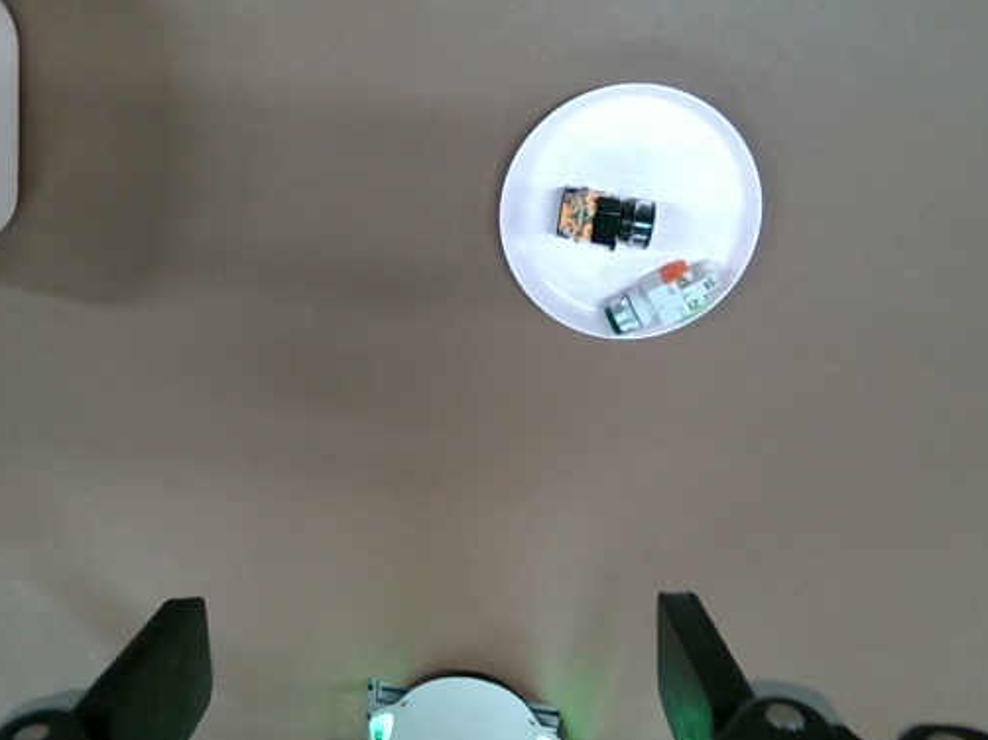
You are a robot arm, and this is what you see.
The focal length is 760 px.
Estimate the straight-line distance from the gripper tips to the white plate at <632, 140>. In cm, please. 43.4 centimetres
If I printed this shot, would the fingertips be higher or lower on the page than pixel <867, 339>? lower
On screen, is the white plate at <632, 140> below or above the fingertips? above
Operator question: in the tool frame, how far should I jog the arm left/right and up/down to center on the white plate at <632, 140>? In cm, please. right 12.0 centimetres, up 15.0 centimetres
